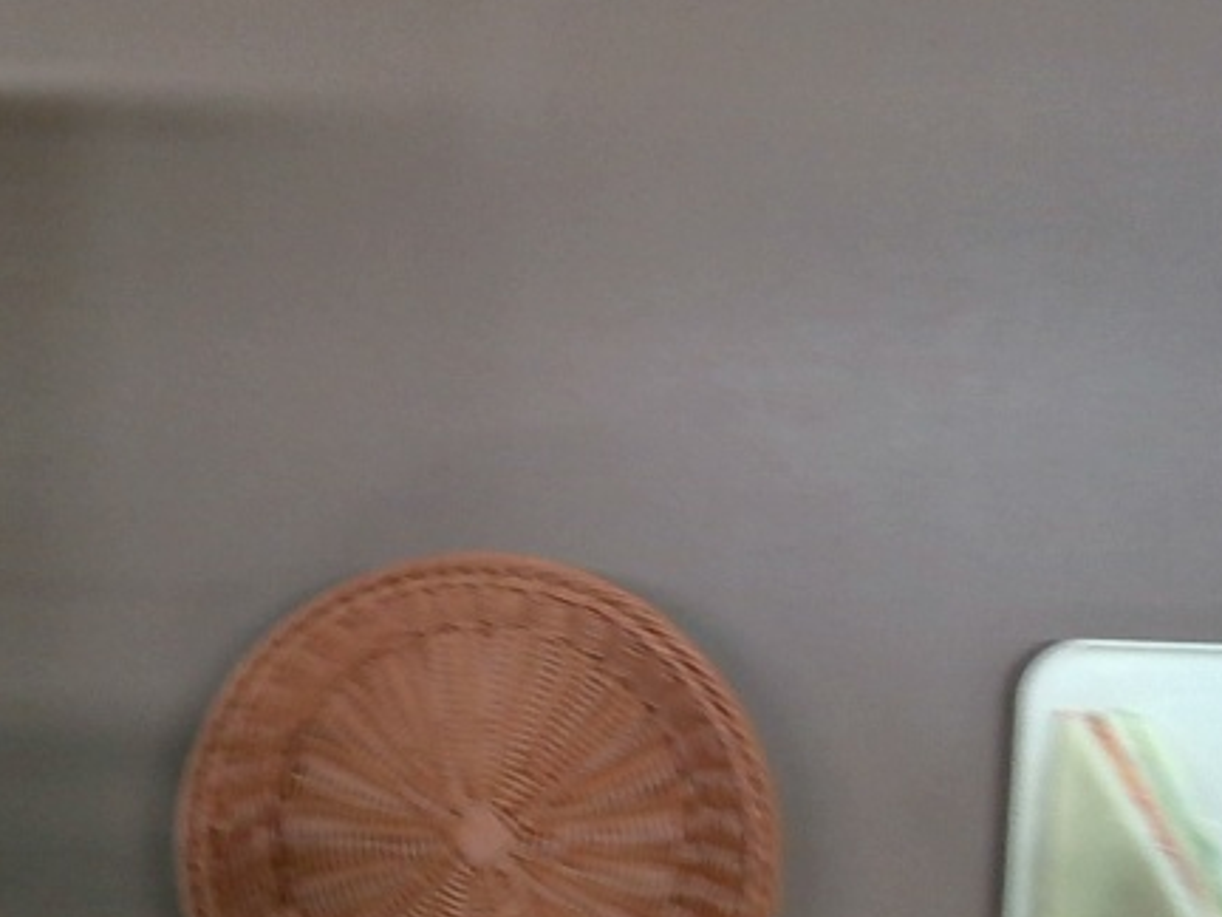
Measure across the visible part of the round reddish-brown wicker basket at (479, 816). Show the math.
Actual size ≈ 29.3 cm
Opposite edges: (179, 849), (779, 849)
Size in the image = 779 − 179 = 600 px
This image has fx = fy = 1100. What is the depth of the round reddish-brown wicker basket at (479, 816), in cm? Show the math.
Distance from the camera = focal length × actual size / size in the image = 1100 × 29.3 / 600 = 53.7 cm
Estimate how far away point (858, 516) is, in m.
0.581
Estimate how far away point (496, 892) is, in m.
0.577
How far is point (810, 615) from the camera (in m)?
0.584
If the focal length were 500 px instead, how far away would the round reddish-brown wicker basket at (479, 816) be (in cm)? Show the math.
Distance from the camera = focal length × actual size / size in the image = 500 × 29.3 / 600 = 24.4 cm
